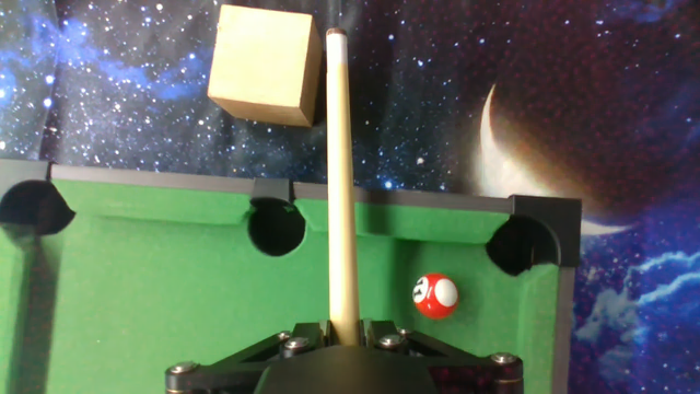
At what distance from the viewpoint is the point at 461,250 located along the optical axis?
291mm

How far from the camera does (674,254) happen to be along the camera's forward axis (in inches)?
13.33

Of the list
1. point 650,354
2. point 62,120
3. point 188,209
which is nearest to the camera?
point 188,209

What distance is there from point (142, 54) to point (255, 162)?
4.66 inches

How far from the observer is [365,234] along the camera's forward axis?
0.282 metres

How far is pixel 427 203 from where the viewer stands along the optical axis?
279 mm

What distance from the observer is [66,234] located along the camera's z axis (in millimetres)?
306

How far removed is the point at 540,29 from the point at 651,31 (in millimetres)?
77

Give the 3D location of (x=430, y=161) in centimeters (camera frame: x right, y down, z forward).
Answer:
(5.5, -2.2, 35.2)

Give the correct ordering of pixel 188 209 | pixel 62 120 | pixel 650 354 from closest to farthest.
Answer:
pixel 188 209 → pixel 650 354 → pixel 62 120

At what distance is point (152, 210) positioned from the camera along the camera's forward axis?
0.288 meters

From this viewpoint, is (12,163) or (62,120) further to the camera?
(62,120)

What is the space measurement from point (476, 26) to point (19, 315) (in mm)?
349

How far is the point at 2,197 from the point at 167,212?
0.098 m

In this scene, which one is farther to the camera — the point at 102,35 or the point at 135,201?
the point at 102,35

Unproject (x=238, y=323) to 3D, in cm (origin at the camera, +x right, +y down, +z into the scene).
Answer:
(-6.8, 7.8, 29.6)

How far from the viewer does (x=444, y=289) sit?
10.55 inches

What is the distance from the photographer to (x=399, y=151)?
1.160 feet

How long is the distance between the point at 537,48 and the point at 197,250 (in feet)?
0.885

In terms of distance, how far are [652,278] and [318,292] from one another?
228 mm

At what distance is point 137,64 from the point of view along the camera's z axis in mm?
368

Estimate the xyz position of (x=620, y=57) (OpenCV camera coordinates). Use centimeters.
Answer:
(18.9, -9.5, 35.0)

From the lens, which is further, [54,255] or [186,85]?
[186,85]
